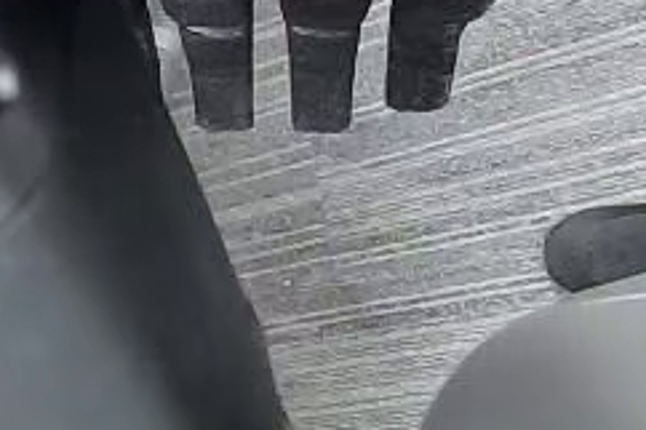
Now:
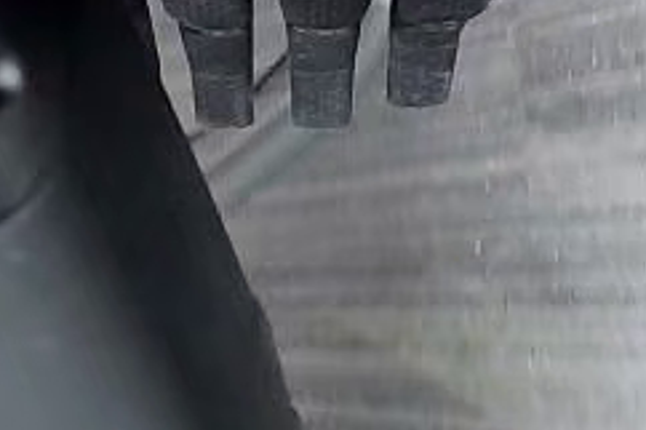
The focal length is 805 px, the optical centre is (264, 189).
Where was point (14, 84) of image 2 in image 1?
on the gripper
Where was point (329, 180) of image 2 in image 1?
hidden
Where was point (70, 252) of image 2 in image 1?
on the gripper
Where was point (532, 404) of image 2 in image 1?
out of view
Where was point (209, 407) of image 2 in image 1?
on the gripper
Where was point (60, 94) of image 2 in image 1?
on the gripper
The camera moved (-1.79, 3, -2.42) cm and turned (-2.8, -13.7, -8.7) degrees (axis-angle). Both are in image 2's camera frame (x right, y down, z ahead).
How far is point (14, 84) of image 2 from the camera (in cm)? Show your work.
In image 1: it moves with the camera, so can't triangulate
Depth ≈ 4.7 cm
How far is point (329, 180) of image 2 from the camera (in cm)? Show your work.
In image 1: hidden, so can't triangulate
Depth ≈ 78.9 cm
